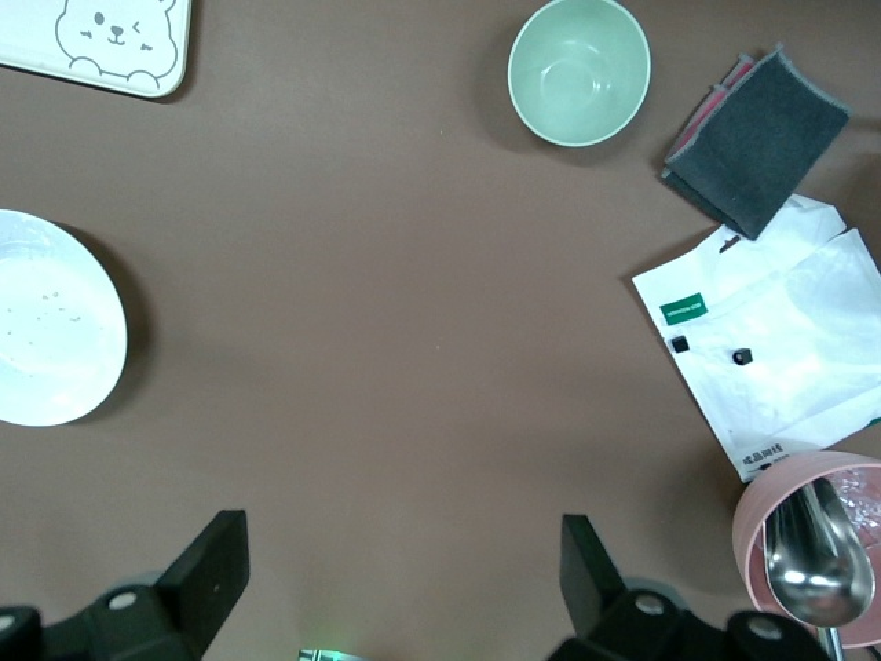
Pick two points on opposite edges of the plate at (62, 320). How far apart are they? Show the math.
Actual size ≈ 20.1 cm
Opposite edges: (63, 232), (63, 423)
Apparent size = 423 - 232 = 191 px
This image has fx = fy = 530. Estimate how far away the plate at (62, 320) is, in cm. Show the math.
Distance from the camera = focal length * actual size / apparent size = 530 * 20.1 / 191 = 55.8 cm
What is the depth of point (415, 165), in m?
0.522
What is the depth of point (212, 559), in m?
0.127
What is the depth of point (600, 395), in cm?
56.9
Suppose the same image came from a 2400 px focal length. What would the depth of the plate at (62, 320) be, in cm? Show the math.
Distance from the camera = focal length * actual size / apparent size = 2400 * 20.1 / 191 = 252.6 cm
